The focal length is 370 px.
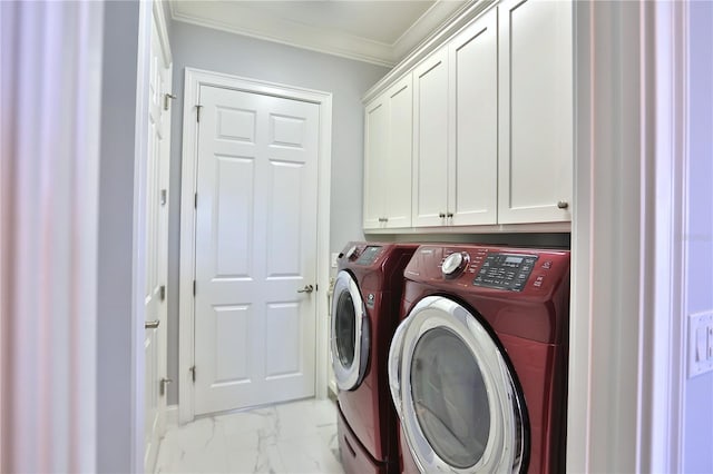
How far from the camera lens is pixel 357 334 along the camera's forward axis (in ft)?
5.49

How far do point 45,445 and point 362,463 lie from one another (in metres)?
1.51

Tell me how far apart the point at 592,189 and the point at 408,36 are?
2.36 meters

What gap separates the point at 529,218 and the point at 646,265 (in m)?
0.87

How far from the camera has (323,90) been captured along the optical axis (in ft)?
8.86

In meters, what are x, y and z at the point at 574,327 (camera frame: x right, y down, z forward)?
(0.40, 0.17, 0.67)

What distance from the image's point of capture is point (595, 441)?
0.62 m

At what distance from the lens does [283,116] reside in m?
2.58

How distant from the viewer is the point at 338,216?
108 inches

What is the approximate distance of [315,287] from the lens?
2.68 m

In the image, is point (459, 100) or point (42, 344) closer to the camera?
point (42, 344)

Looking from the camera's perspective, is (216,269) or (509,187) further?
(216,269)

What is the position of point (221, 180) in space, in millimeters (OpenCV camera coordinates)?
(-896, -372, 2428)

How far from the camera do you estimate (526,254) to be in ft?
3.39

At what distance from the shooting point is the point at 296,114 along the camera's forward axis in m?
2.62

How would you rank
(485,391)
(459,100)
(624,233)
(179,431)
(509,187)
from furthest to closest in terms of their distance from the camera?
(179,431)
(459,100)
(509,187)
(485,391)
(624,233)

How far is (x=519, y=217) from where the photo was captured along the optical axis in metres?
1.46

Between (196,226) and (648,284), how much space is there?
233 centimetres

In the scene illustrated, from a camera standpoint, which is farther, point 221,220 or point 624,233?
point 221,220

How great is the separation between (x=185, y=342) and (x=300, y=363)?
788 millimetres

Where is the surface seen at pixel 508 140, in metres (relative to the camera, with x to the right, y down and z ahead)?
(0.62, -0.40, 1.51)

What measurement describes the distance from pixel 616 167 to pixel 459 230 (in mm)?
1253

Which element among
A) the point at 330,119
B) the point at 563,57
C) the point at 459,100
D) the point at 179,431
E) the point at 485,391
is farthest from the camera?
the point at 330,119
